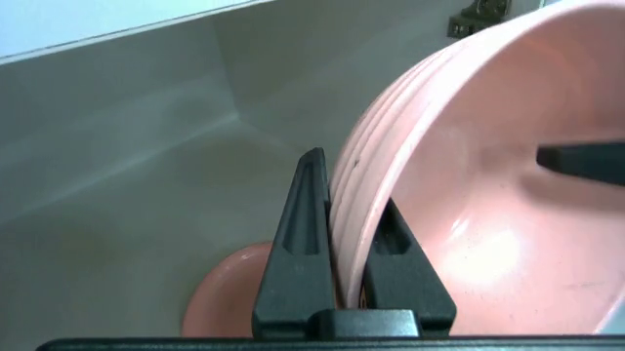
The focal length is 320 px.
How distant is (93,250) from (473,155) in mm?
443

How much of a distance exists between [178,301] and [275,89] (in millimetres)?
339

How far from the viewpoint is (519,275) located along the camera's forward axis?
155mm

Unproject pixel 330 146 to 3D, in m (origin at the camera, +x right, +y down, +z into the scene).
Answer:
(0.026, -0.054, 0.475)

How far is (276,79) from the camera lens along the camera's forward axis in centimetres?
49.9

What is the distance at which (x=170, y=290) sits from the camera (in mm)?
346

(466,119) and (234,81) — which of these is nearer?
(466,119)

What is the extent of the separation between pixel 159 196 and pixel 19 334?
21.6 cm

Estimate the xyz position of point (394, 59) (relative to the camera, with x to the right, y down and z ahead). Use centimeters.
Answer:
(8.7, -13.2, 33.8)

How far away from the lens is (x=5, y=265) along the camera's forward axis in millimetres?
384

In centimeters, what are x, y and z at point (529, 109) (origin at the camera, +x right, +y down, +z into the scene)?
(9.8, -3.3, 14.1)

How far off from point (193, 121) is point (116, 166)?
0.158 meters

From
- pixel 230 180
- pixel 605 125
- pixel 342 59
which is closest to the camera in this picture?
pixel 605 125

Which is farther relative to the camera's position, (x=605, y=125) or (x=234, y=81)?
(x=234, y=81)

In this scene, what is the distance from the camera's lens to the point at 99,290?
0.349m

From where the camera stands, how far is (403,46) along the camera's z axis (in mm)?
322

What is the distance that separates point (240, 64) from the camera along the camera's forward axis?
55.9cm

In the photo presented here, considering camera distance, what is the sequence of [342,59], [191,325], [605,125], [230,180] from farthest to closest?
[230,180] > [342,59] > [191,325] > [605,125]

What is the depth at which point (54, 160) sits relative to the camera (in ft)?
1.608

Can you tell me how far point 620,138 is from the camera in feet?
0.432

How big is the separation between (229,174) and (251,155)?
5.9 cm

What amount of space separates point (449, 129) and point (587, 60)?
0.053m

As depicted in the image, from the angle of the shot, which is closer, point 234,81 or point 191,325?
point 191,325
